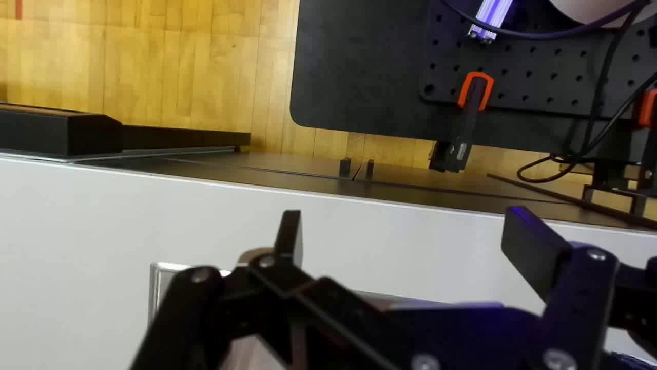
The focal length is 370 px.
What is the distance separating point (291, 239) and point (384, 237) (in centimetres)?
33.8

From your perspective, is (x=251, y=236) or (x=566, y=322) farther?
(x=251, y=236)

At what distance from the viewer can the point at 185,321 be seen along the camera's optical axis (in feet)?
0.291

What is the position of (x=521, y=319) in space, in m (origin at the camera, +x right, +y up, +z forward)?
(0.045, -0.033, 0.089)

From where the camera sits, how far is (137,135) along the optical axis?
713 millimetres

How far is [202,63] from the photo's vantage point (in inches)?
54.70

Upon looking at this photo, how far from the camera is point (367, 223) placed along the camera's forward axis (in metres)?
0.457

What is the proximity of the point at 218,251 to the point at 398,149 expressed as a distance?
947mm

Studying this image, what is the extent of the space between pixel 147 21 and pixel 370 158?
38.29 inches

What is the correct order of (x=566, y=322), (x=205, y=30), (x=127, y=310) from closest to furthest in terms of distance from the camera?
1. (x=566, y=322)
2. (x=127, y=310)
3. (x=205, y=30)

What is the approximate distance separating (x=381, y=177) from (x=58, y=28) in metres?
1.480

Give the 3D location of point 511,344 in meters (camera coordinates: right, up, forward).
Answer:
(0.039, -0.036, 0.082)

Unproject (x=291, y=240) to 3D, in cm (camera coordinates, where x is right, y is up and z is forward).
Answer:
(-1.4, -2.1, 12.9)

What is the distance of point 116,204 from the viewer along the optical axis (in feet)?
1.612

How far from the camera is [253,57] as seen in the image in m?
1.363

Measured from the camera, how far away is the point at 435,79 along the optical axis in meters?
0.419

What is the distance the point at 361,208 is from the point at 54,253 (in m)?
0.421

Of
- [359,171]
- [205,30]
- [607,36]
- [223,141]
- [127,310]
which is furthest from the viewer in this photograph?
[205,30]

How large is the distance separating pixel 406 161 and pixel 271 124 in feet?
1.673

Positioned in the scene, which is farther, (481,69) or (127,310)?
(127,310)

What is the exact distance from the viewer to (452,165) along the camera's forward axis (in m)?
0.398

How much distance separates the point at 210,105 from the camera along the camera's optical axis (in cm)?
140.1

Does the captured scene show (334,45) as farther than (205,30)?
No
